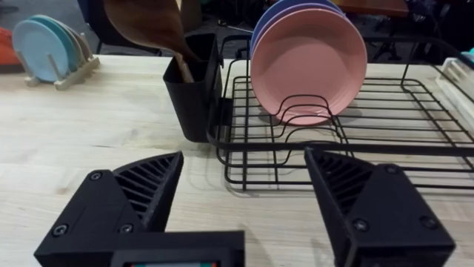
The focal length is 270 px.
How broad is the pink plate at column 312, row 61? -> 6.8 in
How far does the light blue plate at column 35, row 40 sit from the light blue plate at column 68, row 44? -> 2.2 in
